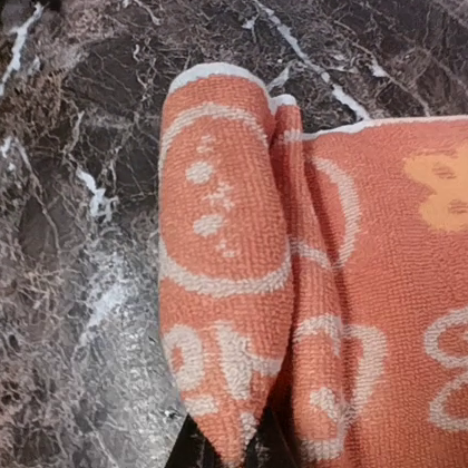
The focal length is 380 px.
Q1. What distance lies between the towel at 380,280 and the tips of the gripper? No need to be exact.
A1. Distance from the claw tips to the towel at 380,280 is estimated at 0.06 m.

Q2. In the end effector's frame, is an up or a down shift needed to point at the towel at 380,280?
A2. For pointing at the towel at 380,280, the required vertical shift in the gripper frame is up.

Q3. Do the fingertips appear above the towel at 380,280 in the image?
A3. No.

